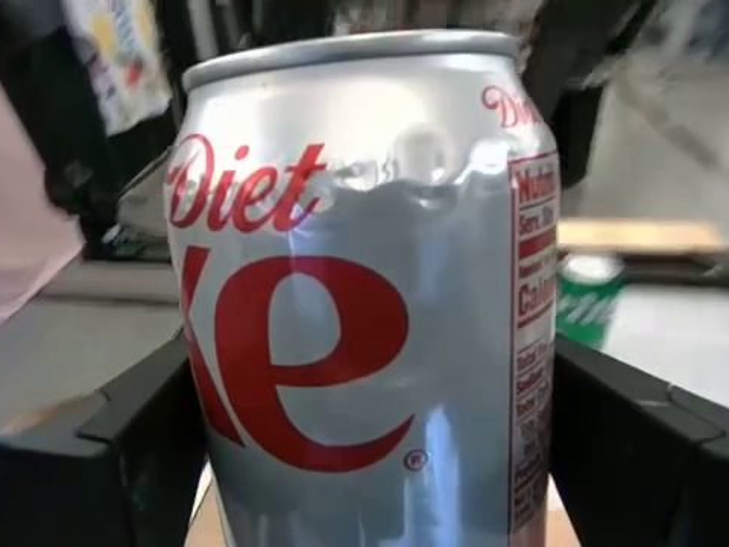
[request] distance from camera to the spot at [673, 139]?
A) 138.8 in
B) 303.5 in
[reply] A
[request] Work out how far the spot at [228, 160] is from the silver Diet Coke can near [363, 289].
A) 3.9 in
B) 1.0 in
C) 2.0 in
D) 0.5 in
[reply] B
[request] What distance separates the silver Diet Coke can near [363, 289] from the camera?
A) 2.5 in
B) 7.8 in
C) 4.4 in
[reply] A
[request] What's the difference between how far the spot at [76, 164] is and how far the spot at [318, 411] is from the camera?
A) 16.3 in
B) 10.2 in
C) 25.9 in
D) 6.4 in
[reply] C
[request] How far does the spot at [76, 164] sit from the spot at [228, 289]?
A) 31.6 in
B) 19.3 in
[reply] A
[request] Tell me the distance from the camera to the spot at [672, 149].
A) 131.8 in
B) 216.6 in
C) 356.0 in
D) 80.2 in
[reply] A
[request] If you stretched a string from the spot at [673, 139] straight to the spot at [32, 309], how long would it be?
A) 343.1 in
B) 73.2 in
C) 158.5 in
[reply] C
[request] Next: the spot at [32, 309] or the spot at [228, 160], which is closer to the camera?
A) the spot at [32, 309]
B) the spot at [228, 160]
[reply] B
